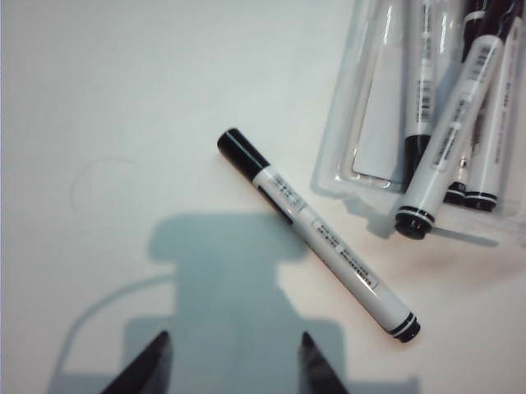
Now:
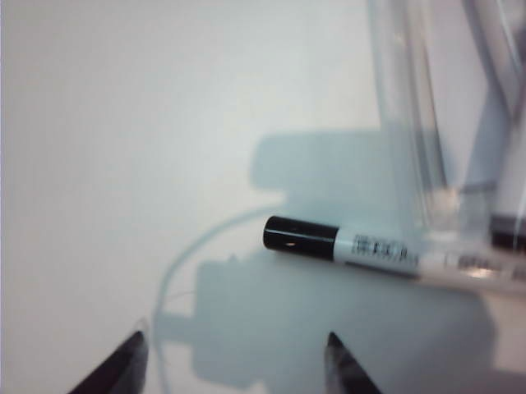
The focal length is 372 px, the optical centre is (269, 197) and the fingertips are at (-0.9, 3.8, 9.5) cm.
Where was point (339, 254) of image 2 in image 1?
[259, 178]
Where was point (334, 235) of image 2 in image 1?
[264, 166]
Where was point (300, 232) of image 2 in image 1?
[245, 149]
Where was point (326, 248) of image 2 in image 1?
[253, 168]
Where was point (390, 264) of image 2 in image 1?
[284, 205]
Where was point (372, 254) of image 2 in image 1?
[279, 190]
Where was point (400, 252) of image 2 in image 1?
[294, 200]
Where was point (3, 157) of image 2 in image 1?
out of view
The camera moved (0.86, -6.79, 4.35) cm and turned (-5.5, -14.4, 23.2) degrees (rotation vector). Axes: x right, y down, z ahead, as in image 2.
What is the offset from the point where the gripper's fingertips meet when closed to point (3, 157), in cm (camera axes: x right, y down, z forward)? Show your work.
Match in image 1: out of view, so can't triangulate
Depth by eye ≈ 23.9 cm
Right of the camera = (x − centre x) × depth / focal length = (3 − 269) × 23.9 / 372 = -17.1 cm
Down from the camera = (y − centre y) × depth / focal length = (157 − 197) × 23.9 / 372 = -2.6 cm
From the fingertips = (right, down, depth) − fingertips = (-17.1, -2.6, 23.9) − (-0.9, 3.8, 9.5) = (-16.2, -6.4, 14.4) cm
Between the fingers? no
